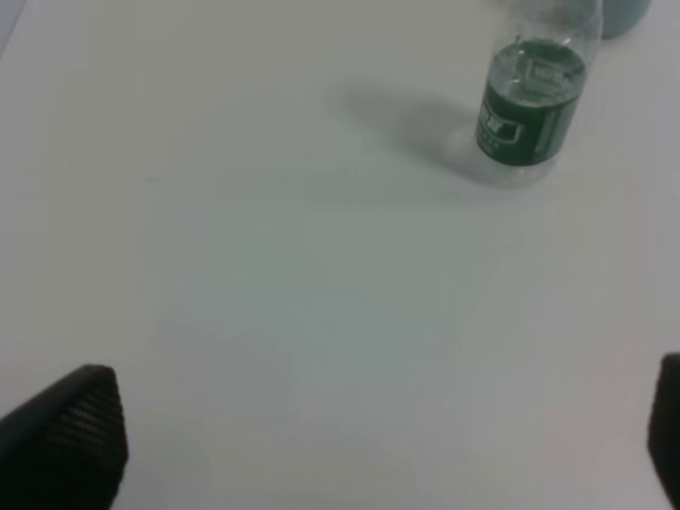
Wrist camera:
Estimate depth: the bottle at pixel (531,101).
About 36.1 centimetres.
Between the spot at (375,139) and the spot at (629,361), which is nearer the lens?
The spot at (629,361).
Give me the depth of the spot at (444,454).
About 30.0 centimetres.
